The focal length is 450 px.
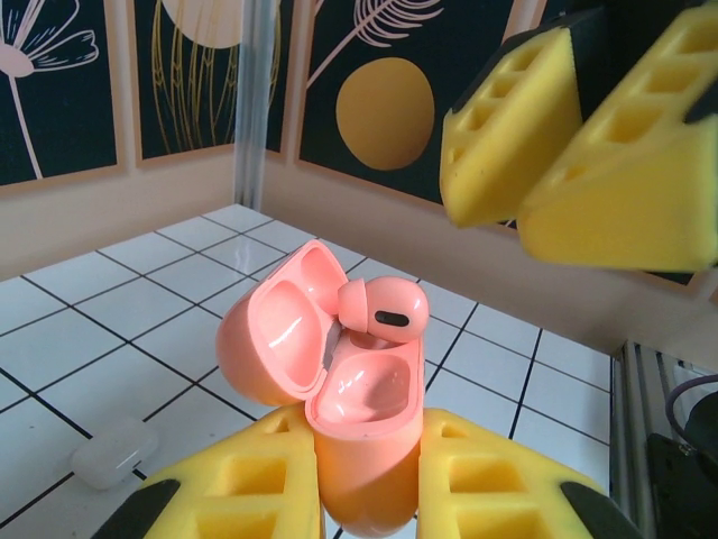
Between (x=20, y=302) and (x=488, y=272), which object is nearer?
(x=20, y=302)

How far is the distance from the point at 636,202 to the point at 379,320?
0.193 ft

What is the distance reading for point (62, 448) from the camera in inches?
14.32

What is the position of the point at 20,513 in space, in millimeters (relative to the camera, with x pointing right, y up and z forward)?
(-241, -173, 316)

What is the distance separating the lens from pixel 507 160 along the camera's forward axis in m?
0.13

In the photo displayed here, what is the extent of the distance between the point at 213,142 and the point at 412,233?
0.39 metres

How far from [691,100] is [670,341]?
0.71m

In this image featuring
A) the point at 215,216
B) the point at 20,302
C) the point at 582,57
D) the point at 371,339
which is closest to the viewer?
the point at 371,339

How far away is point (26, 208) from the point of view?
0.54 m

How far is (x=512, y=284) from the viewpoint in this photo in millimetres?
733

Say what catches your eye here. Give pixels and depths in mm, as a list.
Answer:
- pink case (370, 393): 87 mm
- white case (113, 453): 351 mm

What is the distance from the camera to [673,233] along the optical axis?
0.303 feet

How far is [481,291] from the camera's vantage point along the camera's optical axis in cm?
76.0

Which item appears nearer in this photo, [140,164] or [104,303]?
[104,303]

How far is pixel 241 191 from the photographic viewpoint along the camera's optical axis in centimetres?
89.4

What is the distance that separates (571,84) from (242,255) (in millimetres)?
615

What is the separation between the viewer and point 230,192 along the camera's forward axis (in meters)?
0.88

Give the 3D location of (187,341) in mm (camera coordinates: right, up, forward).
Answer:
(-192, -79, 503)
